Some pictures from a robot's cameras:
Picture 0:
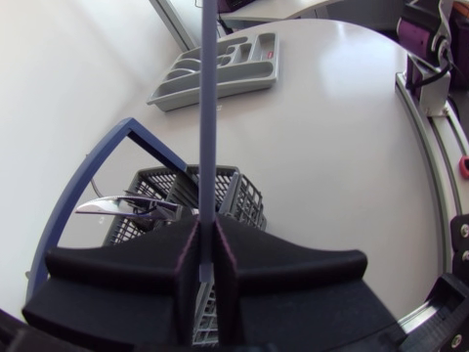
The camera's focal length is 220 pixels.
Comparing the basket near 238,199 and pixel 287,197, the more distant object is pixel 287,197.
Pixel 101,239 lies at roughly 40 cm from the camera.
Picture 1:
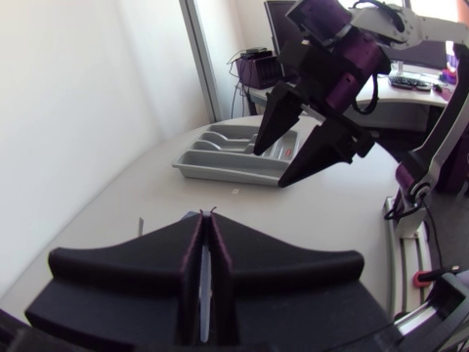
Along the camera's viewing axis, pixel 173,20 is 97 cm out.
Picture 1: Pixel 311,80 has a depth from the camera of 20 cm.
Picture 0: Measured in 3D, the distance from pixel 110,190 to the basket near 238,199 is 42 cm.
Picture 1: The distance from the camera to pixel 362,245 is 39 cm.
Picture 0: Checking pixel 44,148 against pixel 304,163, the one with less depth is pixel 304,163.
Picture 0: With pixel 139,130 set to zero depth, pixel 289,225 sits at 10 cm.
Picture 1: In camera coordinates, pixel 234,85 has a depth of 164 cm.
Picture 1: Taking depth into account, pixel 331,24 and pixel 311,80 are 7 cm apart.
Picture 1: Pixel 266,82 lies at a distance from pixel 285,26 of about 40 cm.
